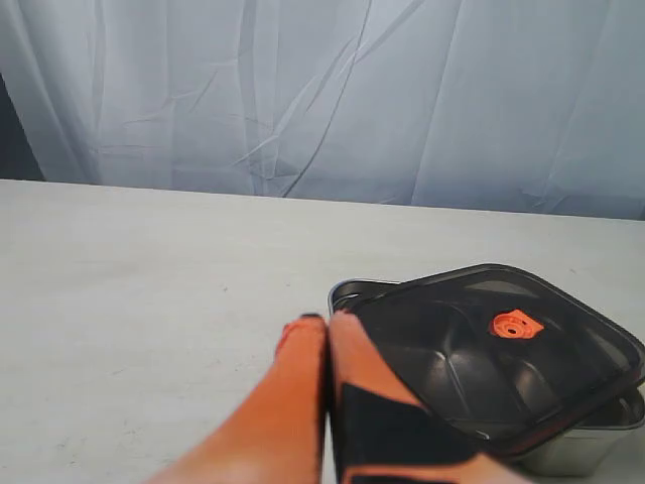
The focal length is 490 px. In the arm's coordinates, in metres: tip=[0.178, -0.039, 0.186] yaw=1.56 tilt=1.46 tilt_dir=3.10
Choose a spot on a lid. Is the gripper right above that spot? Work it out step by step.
Lid: at (504, 348)
Going straight down, the gripper lands: below the image
Offset right in the image ~ 0.187 m
Offset up in the image ~ 0.223 m
Image right, in the arm's axes = (cos(yaw), sin(yaw)) = (cos(1.56), sin(1.56)) = (0.011, 1.000)
Image up, in the arm's axes = (-sin(yaw), cos(yaw)) = (-1.000, 0.011)
Move = offset right * image right + offset up * image up = 0.187 * (0.011, 1.000) + 0.223 * (-1.000, 0.011) = (-0.221, 0.189) m
New position = tip + move = (0.178, -0.039) + (-0.221, 0.189) = (-0.043, 0.150) m
Length of the move = sqrt((-0.221)**2 + 0.189**2) = 0.291 m
Lined up (within 0.02 m)? 0.291 >= 0.02, so no
